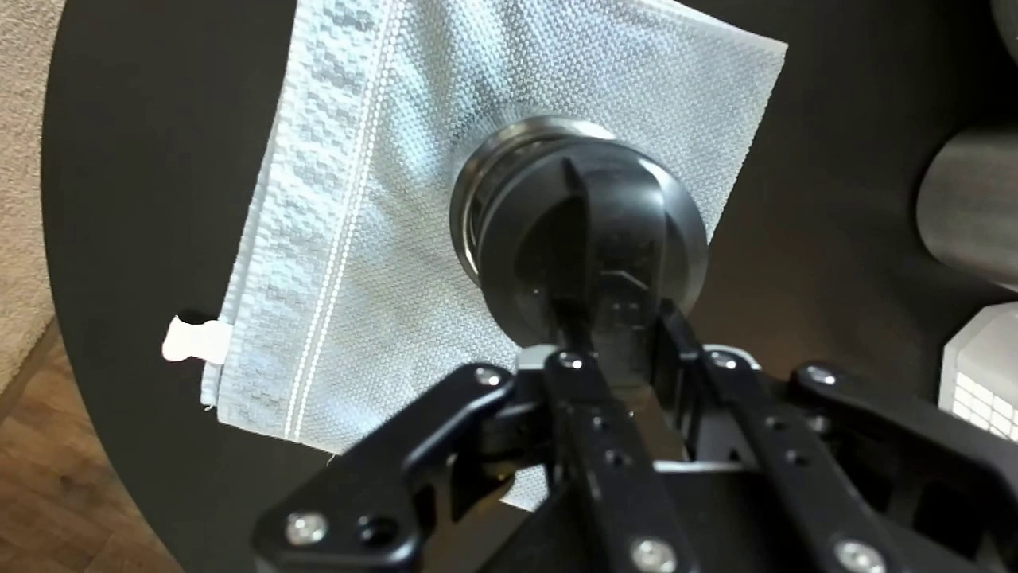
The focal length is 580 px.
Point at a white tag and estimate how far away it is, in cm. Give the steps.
Position in the image: (196, 341)
Edges: (165, 337), (228, 343)
Apparent size = sqrt((228 - 165)^2 + (343 - 337)^2) = 63 px
Real size ≈ 4.6 cm
Depth = focal length * real size / apparent size = 580 * 4.6 / 63 = 42.3 cm
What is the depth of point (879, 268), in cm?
47.2
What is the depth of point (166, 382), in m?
0.459
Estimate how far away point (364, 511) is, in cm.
8.6
